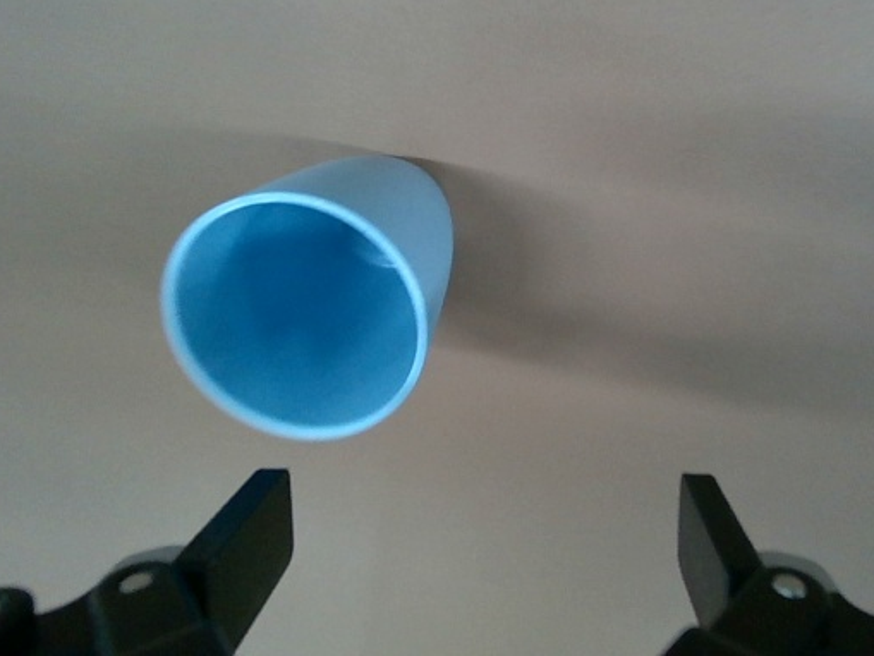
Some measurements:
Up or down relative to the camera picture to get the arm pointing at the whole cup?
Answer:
The answer is up.
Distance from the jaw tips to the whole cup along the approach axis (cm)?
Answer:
9.8cm in the pointing direction.
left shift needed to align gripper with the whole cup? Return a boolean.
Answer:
true
